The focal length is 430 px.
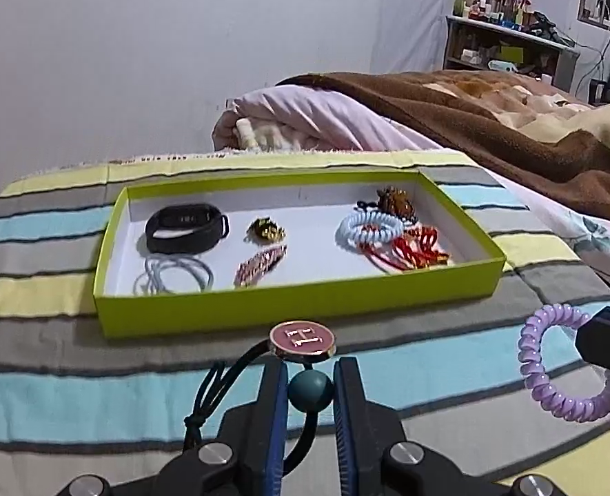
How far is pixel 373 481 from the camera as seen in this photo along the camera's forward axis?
69 mm

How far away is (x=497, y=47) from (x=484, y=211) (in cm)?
233.7

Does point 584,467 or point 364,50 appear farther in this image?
point 364,50

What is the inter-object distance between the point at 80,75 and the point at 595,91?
2.373 m

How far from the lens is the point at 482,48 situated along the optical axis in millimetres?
2230

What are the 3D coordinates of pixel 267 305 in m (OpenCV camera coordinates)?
(-0.022, 0.034, 0.248)

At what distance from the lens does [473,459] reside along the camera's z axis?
0.609 ft

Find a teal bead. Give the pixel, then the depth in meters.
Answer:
[311, 389], 0.110 meters

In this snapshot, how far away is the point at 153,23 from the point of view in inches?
44.41

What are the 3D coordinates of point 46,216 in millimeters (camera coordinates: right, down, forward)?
(-247, -31, 351)

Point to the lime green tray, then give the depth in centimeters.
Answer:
(246, 301), 24.2 centimeters

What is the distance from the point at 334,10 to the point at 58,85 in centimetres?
112.8

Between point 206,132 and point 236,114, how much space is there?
73.9 cm

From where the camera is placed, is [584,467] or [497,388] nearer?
[584,467]

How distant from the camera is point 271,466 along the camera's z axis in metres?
0.071

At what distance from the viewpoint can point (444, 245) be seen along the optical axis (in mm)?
347

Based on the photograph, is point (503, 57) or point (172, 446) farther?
point (503, 57)

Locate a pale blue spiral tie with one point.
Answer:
[368, 229]

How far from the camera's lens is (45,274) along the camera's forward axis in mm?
283

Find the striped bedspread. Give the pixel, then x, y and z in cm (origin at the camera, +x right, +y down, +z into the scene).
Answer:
(39, 388), at (-15.2, 7.9, 19.9)

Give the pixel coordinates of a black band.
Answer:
[185, 229]

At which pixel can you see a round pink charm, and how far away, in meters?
(302,339), 0.125 meters

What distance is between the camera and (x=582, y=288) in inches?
11.99
